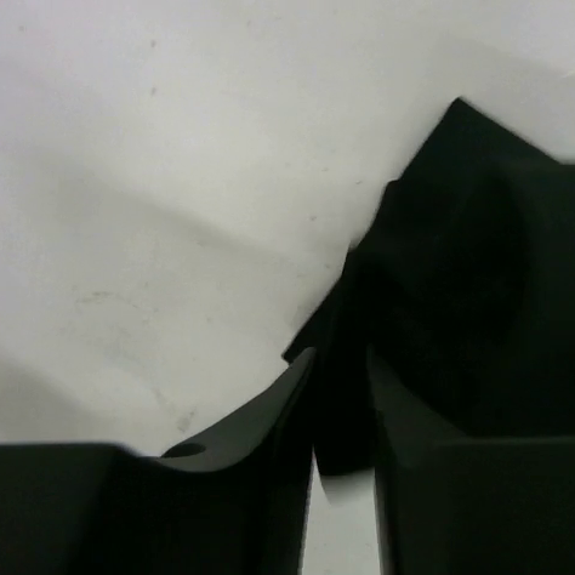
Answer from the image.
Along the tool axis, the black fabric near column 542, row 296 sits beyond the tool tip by 37 mm.
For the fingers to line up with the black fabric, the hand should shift 77 mm to the right.
